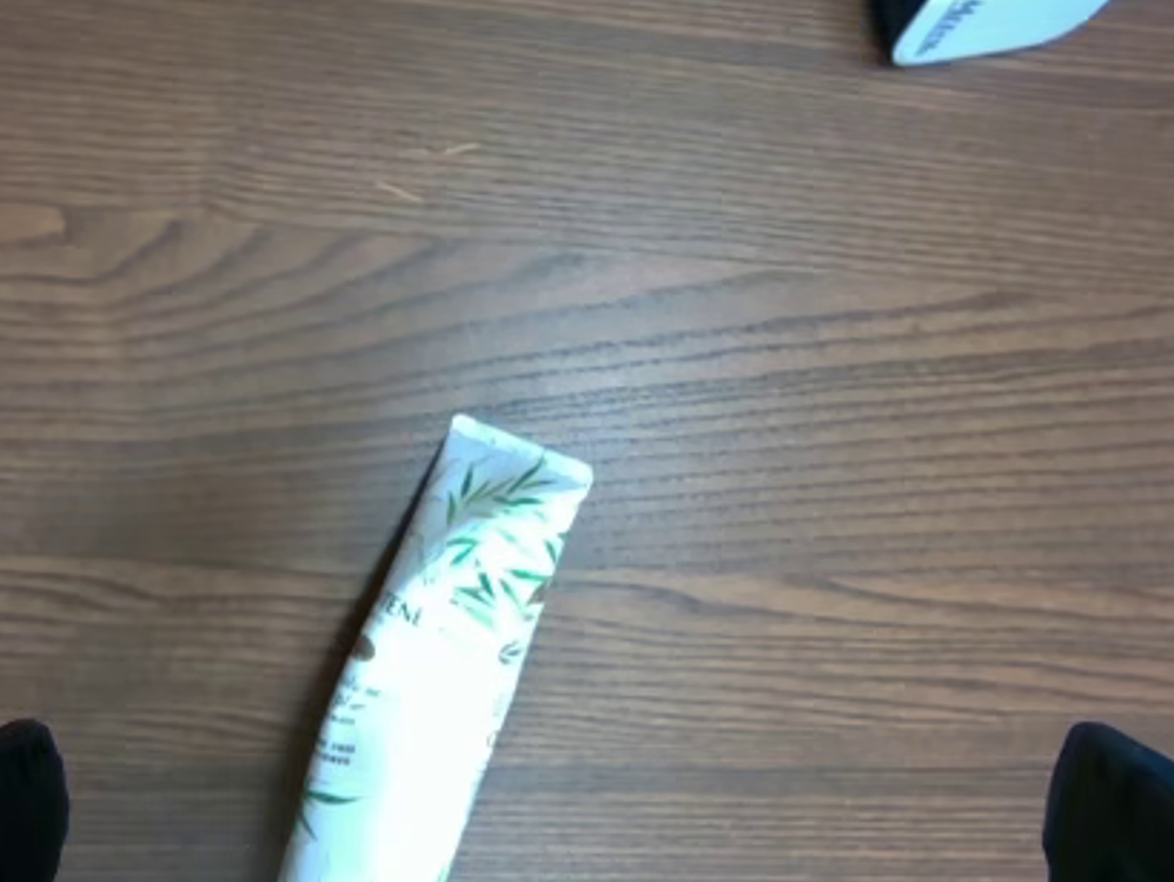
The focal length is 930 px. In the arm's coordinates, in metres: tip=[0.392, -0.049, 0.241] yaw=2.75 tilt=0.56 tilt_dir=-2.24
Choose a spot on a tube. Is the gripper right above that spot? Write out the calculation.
Tube: at (428, 688)
Where the gripper would land: (433, 603)
Error right in the picture ≈ -0.001 m
Error up in the picture ≈ -0.026 m
Picture right, in the arm's axes = (cos(yaw), sin(yaw)) = (cos(2.75), sin(2.75)) = (-0.924, 0.382)
Picture up, in the arm's axes = (-sin(yaw), cos(yaw)) = (-0.382, -0.924)
Move = error right × picture right + error up × picture up = -0.001 × (-0.924, 0.382) + (-0.026) × (-0.382, -0.924) = (0.011, 0.024) m
Goal = tip + move = (0.392, -0.049) + (0.011, 0.024) = (0.403, -0.025) m
Length of the move = √(0.011² + 0.024²) = 0.026 m
Lined up (within 0.02 m)? 0.026 ≥ 0.02, so no
